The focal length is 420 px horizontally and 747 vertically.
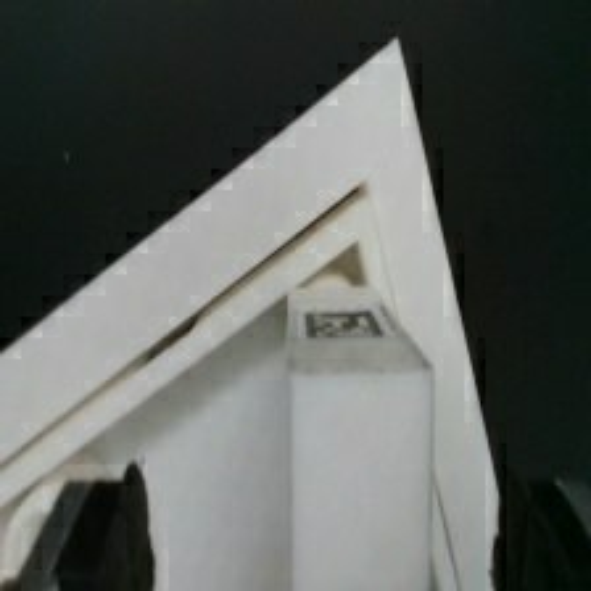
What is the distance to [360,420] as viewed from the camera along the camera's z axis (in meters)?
0.086

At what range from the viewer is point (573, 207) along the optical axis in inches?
6.88

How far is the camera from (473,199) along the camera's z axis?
0.571 ft

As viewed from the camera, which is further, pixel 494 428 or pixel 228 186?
pixel 494 428

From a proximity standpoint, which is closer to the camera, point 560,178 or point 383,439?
point 383,439

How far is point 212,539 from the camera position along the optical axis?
182mm

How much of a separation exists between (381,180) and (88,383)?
0.365 ft

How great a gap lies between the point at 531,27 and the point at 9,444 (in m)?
0.219

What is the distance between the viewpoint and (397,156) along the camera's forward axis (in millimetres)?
144

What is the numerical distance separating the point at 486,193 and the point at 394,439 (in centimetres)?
11.2

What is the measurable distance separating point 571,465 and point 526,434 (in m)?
0.023

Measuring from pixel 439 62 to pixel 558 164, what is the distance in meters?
0.056

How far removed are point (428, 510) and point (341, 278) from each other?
2.85 inches

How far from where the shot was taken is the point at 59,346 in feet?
0.485

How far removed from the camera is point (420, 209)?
0.145 metres

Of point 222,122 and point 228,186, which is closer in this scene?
point 228,186

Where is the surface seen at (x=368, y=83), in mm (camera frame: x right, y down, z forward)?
(23, -40, 143)

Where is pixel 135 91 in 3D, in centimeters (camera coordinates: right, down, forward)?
(-6.6, -4.5, 16.8)

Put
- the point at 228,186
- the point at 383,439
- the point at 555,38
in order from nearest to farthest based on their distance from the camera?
the point at 383,439 < the point at 228,186 < the point at 555,38

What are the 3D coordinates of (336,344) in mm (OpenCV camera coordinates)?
(9, 7, 101)

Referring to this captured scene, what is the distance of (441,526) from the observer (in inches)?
6.14

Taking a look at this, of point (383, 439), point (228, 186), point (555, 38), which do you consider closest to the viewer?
point (383, 439)

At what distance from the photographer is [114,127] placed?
0.556ft
